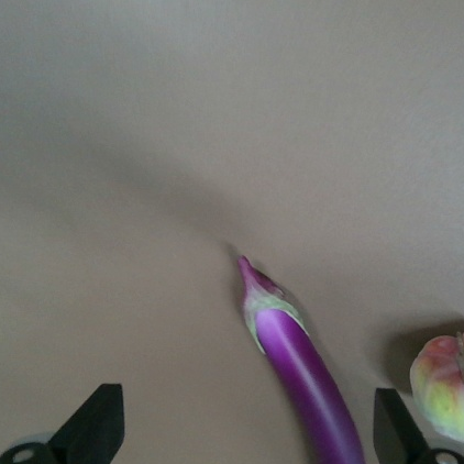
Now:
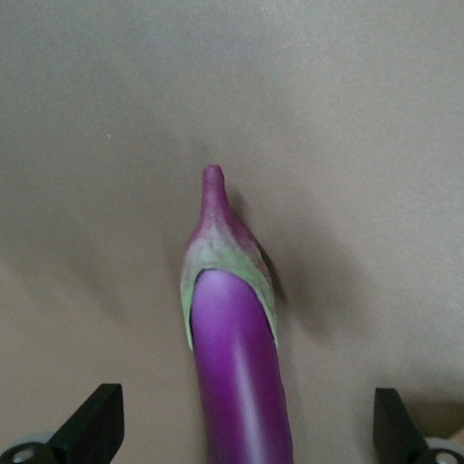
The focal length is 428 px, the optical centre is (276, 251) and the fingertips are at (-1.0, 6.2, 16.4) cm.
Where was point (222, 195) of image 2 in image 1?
[250, 269]
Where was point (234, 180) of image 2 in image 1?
[251, 254]
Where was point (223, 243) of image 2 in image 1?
[261, 295]
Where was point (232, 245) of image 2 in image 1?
[266, 294]
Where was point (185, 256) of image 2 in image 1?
[243, 307]
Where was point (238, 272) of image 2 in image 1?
[274, 306]
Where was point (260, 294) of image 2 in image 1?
[289, 312]
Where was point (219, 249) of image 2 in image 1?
[260, 299]
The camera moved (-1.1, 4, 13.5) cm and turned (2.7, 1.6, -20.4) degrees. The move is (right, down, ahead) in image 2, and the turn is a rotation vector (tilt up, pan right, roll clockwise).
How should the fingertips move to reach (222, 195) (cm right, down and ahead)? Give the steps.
In image 1: (250, 269)
Lens distortion: small
Corrected for the turn = (250, 269) rotated by (-2.7, -1.6, 20.4) degrees = (230, 277)
Parallax in y = 277 − 195 = 82 px
Pixels from centre = 277 − 251 = 26 px
Depth = (focal length × move down − pixels from centre × move ahead) ÷ parallax = (428 × 4 − 26 × 13.5) ÷ 82 = (1712 − 351) ÷ 82 = 1361 ÷ 82 = 16.6 cm
Right of the camera = (x − centre x) × depth ÷ focal length = (222 − 276) × 16.6 ÷ 428 = -2.1 cm
Down from the camera = (y − centre y) × depth ÷ focal length = (195 − 251) × 16.6 ÷ 428 = -2.2 cm
Offset = (right, down, depth) − fingertips = (-2.1, -2.2, 16.6) − (-1.0, 6.2, 16.4) = (-1.1, -8.4, 0.2) cm
Between the fingers? no
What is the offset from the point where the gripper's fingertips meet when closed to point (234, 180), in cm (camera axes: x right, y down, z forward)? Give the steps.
In image 1: (251, 254)
Lens distortion: small
Corrected for the turn = (251, 254) rotated by (-2.7, -1.6, 20.4) degrees = (236, 263)
Parallax in y = 263 − 180 = 83 px
Pixels from centre = 263 − 251 = 12 px
Depth = (focal length × move down − pixels from centre × move ahead) ÷ parallax = (428 × 4 − 12 × 13.5) ÷ 83 = (1712 − 162) ÷ 83 = 1550 ÷ 83 = 18.7 cm
Right of the camera = (x − centre x) × depth ÷ focal length = (234 − 276) × 18.7 ÷ 428 = -1.8 cm
Down from the camera = (y − centre y) × depth ÷ focal length = (180 − 251) × 18.7 ÷ 428 = -3.1 cm
Offset = (right, down, depth) − fingertips = (-1.8, -3.1, 18.7) − (-1.0, 6.2, 16.4) = (-0.8, -9.3, 2.3) cm
Between the fingers? no
